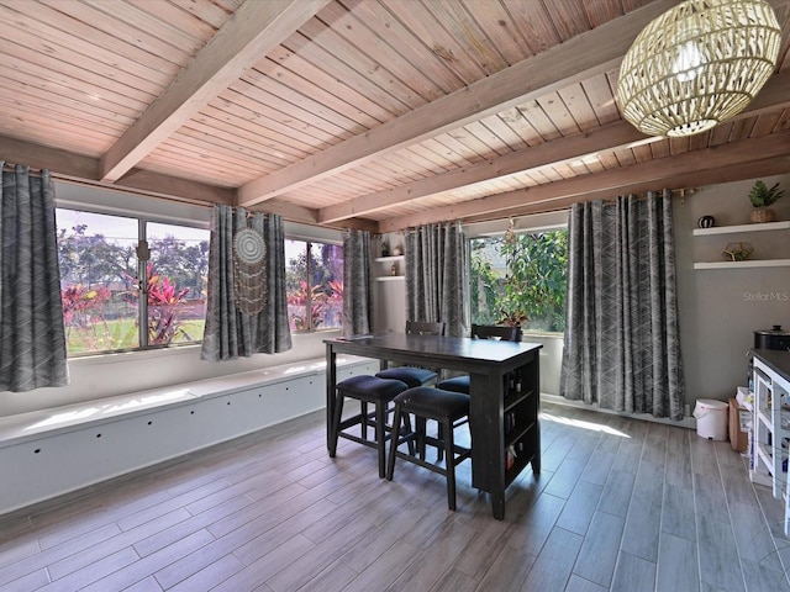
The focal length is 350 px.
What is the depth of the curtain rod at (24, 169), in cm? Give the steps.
Edge pixels: (0, 166), (41, 174)
True size: about 29.1 cm
Apparent size = sqrt((41 - 0)^2 + (174 - 166)^2) = 42 px
Depth = focal length * true size / apparent size = 350 * 29.1 / 42 = 242.5 cm
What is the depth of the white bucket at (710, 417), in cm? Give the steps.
Edge pixels: (711, 399), (711, 439)
True size: about 34.2 cm
Apparent size = 439 - 399 = 40 px
Depth = focal length * true size / apparent size = 350 * 34.2 / 40 = 299.3 cm
